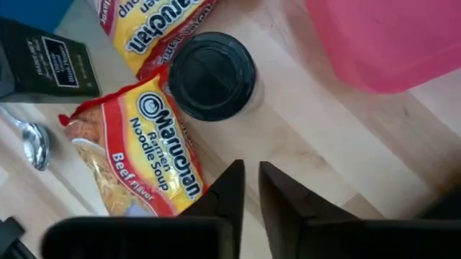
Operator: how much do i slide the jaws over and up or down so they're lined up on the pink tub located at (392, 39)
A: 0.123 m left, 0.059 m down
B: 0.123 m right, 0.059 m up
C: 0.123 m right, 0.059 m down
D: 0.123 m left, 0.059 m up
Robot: B
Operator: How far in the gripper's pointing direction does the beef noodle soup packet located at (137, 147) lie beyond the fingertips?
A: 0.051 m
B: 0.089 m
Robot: B
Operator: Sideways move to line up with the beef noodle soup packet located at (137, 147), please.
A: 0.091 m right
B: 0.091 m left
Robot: B
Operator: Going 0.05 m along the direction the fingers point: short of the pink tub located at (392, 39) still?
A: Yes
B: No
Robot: A
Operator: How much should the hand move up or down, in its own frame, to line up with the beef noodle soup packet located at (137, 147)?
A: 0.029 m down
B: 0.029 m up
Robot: A
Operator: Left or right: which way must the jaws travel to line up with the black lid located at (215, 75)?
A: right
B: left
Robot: B
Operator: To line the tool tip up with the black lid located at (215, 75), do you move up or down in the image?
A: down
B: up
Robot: B
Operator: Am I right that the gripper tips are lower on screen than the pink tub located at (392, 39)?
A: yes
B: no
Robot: A
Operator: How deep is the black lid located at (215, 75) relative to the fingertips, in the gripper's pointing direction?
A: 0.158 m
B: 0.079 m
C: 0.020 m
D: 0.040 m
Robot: C
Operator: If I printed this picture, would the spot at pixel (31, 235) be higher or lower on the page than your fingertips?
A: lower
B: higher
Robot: A
